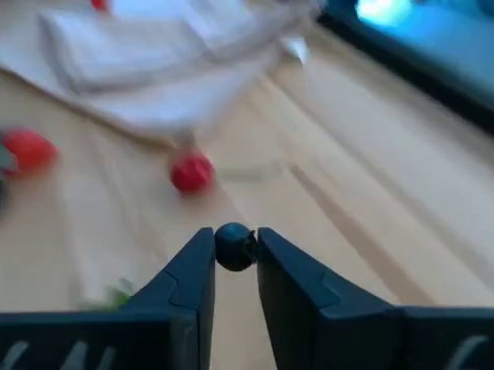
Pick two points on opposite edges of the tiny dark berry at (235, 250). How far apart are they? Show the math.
Physical size ≈ 1.6 cm
Edge pixels: (234, 222), (237, 271)
Size in pixels = √((237 - 234)² + (271 - 222)²) = 49 px
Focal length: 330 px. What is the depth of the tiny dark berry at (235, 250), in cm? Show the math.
Depth = focal length × physical size / size in pixels = 330 × 1.6 / 49 = 10.8 cm
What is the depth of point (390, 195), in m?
0.196
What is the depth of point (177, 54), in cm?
28.6
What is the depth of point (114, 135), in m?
0.233
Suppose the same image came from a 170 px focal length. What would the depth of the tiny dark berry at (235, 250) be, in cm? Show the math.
Depth = focal length × physical size / size in pixels = 170 × 1.6 / 49 = 5.6 cm
